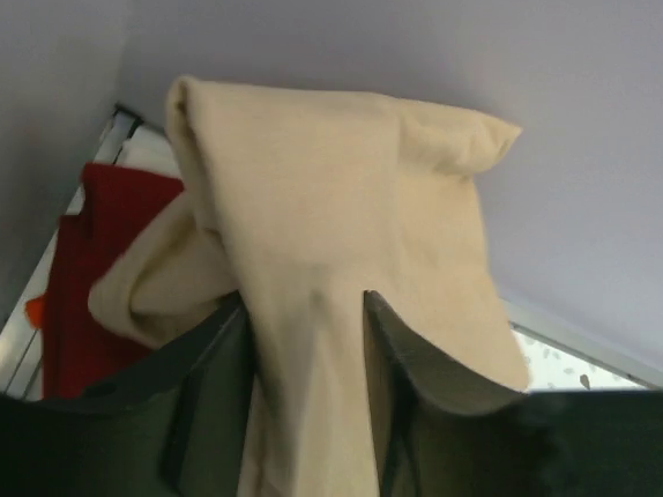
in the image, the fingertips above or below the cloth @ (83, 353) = above
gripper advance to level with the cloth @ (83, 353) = 1.8 centimeters
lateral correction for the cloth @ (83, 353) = left
